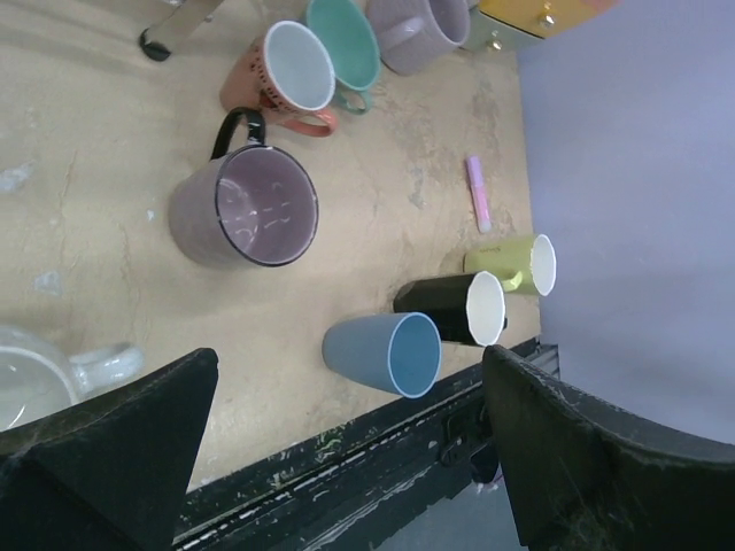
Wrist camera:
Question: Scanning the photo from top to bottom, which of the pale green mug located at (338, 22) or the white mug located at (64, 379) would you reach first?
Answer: The pale green mug

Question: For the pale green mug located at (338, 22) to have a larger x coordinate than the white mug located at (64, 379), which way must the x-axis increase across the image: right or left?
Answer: Right

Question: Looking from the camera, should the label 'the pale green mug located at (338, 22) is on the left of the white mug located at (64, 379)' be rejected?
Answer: Yes

